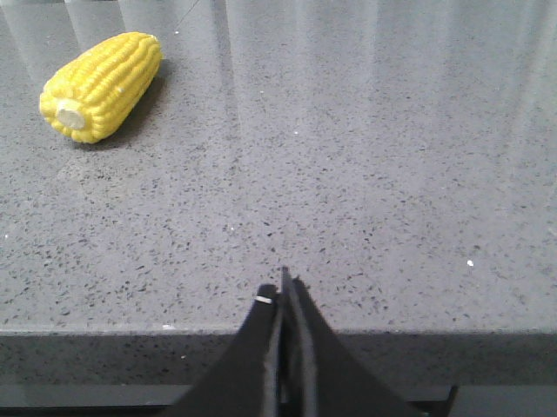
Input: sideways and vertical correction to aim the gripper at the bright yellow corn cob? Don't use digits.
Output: Five inches to the left and one inch up.
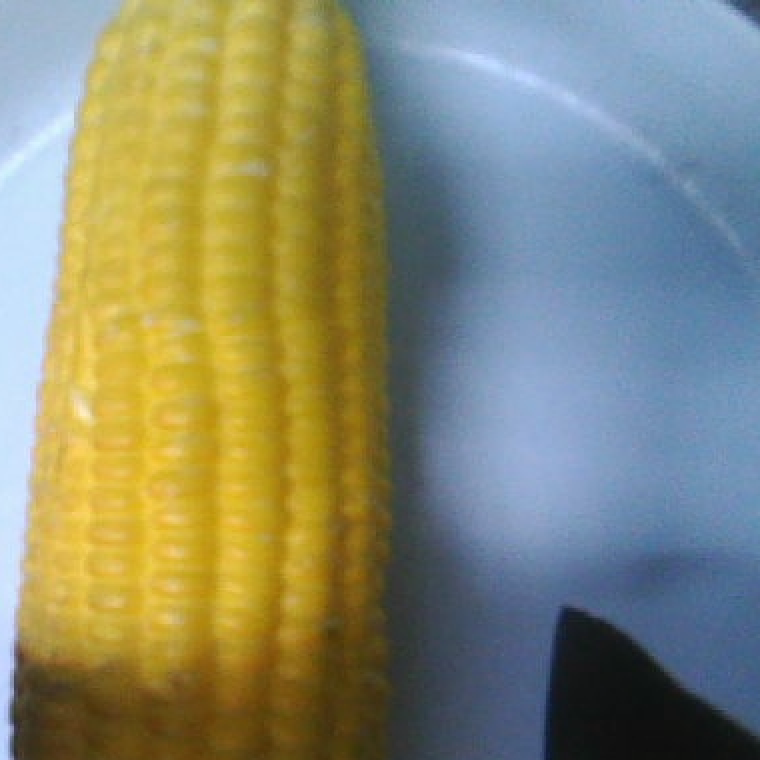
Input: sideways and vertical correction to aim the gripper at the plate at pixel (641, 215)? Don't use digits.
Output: Two inches to the right and two inches up.
